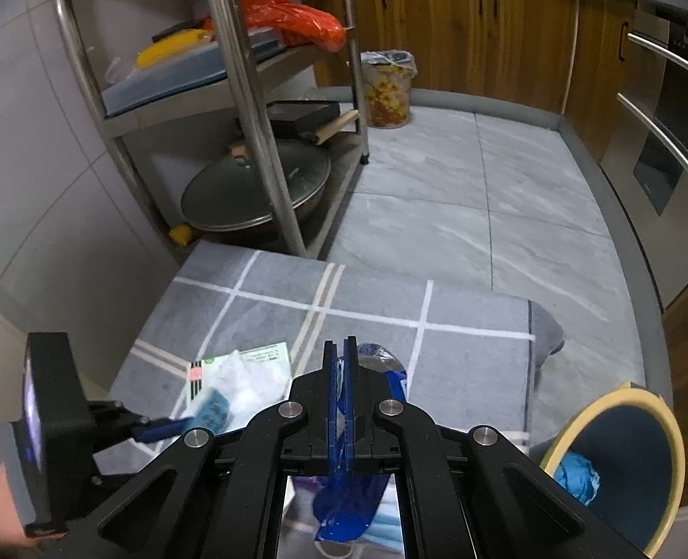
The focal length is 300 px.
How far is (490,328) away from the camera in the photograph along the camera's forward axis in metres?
0.320

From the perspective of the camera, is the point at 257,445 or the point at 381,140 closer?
the point at 257,445

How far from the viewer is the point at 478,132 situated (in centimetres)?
105.6

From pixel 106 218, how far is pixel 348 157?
63.6 centimetres

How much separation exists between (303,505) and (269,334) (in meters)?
0.201

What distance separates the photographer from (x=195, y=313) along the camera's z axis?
0.380 metres

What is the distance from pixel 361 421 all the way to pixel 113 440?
0.208m

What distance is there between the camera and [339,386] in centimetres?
9.7

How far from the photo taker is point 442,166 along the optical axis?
91.8 centimetres

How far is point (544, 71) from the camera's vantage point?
861mm

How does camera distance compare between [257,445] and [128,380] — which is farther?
[128,380]

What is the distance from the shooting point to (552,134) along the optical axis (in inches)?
41.43

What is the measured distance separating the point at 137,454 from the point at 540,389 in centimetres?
66.2

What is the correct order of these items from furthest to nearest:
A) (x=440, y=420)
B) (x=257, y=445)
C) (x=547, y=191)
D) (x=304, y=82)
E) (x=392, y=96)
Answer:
(x=304, y=82) → (x=392, y=96) → (x=547, y=191) → (x=440, y=420) → (x=257, y=445)

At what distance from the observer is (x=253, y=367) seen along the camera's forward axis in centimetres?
30.8

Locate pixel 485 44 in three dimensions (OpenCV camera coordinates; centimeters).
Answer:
(59.8, -98.6, 88.0)

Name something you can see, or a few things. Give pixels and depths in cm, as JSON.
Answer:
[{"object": "rug", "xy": [464, 363], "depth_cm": 30.2}]

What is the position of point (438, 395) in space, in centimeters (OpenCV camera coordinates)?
(9.7, 11.9, 28.5)
